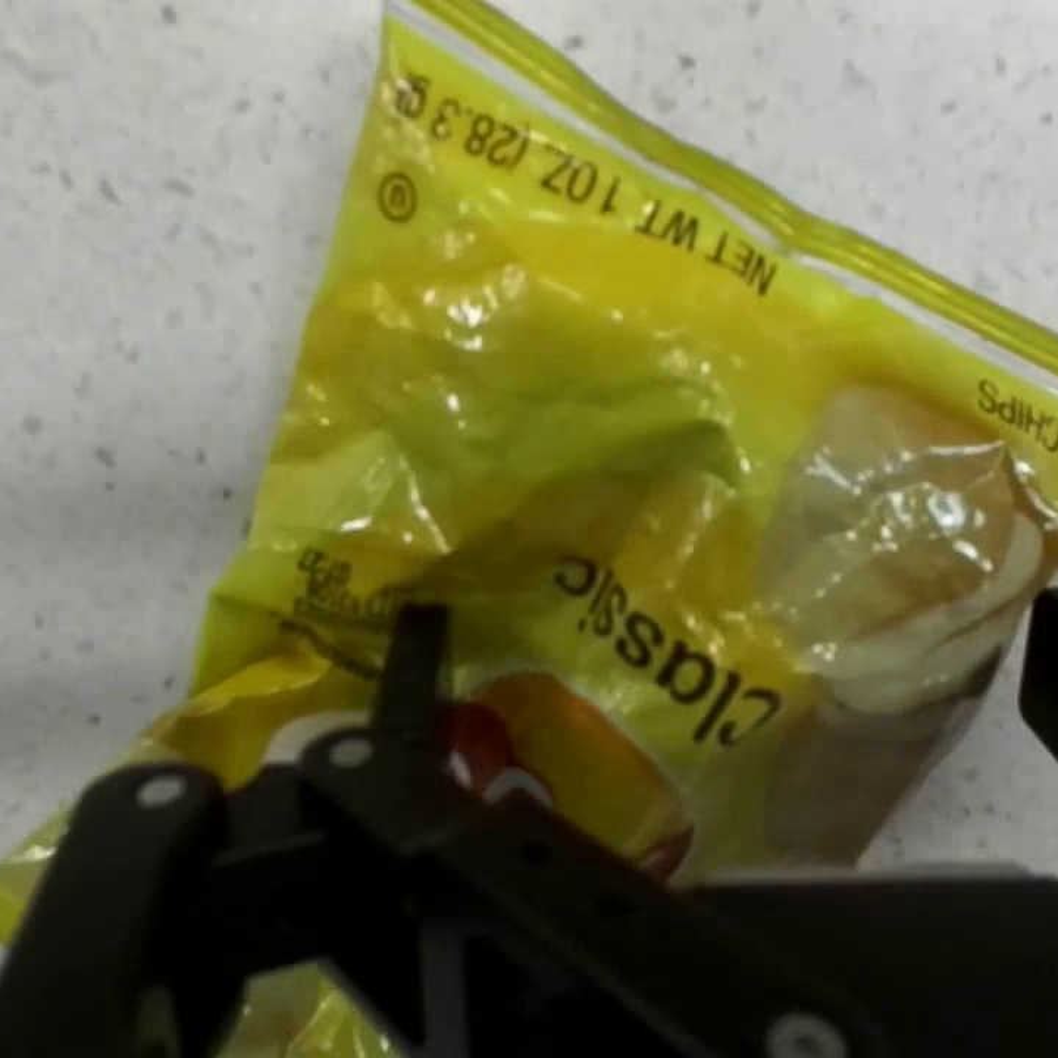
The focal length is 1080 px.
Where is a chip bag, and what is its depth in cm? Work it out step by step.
Location: (669, 435)
Edge pixels: (296, 375), (1017, 618)
Span in the image = √((1017 - 296)² + (618 - 375)²) = 761 px
Real span ≈ 10.4 cm
Depth = focal length × real span / span in the image = 1080 × 10.4 / 761 = 14.8 cm
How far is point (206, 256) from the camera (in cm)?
16.0
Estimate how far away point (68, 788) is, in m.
0.183
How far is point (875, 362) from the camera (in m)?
0.145
